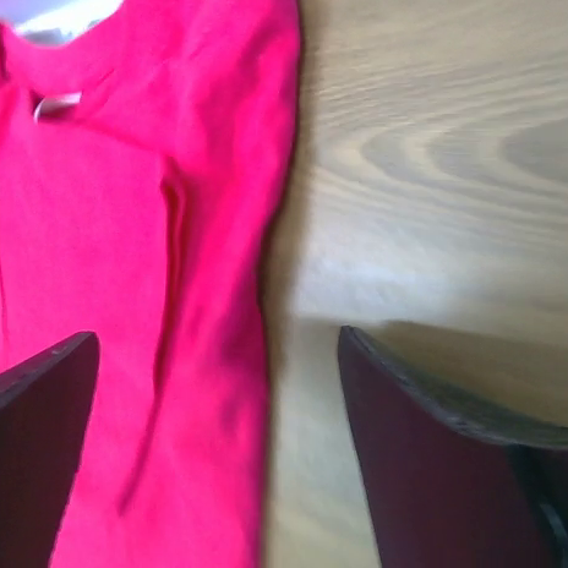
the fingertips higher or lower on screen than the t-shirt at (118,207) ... lower
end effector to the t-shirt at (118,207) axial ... 3.5in
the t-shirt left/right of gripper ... left
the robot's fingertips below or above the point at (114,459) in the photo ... above
